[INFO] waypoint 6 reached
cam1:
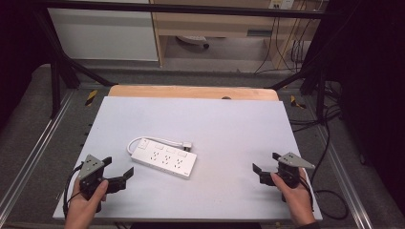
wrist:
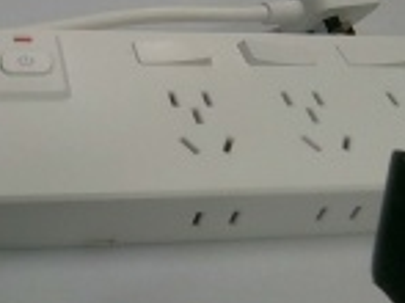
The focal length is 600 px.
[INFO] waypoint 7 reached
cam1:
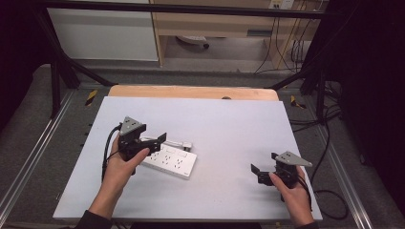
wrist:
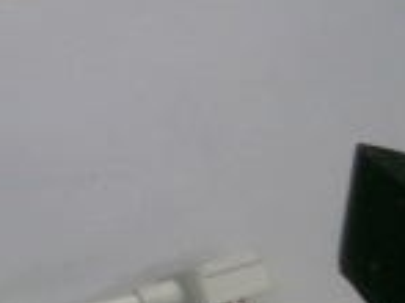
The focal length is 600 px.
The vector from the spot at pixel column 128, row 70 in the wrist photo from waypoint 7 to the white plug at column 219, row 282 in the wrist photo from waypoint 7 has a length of 173 mm.
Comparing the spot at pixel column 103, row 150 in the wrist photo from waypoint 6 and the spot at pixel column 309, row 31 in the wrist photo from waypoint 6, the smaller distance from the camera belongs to the spot at pixel column 103, row 150 in the wrist photo from waypoint 6.
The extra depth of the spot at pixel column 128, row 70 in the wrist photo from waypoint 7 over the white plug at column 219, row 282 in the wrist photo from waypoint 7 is 133 mm.
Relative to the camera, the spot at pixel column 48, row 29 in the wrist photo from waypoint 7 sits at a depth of 375 mm.
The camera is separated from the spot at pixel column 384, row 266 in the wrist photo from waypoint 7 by 104 mm.
